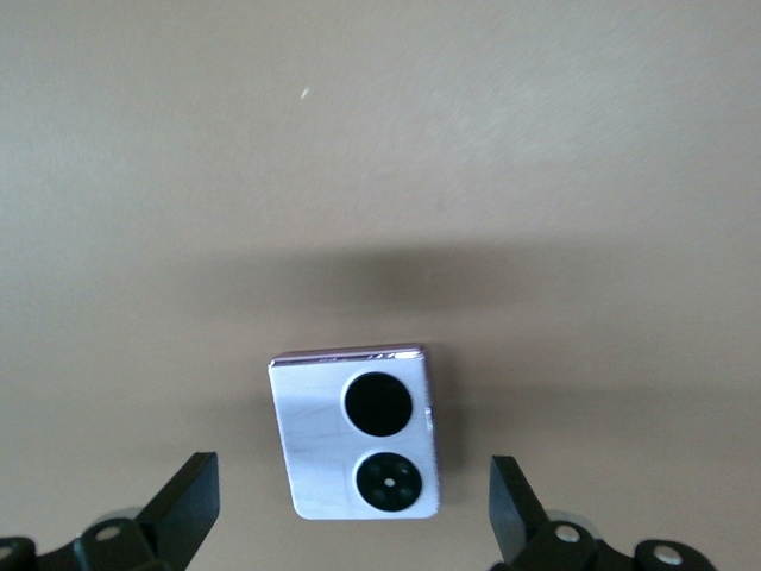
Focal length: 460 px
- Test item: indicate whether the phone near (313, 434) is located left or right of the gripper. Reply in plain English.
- Measured against the claw, the phone near (313, 434) lies left.
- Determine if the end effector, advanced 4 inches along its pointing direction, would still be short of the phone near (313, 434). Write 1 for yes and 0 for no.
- 0
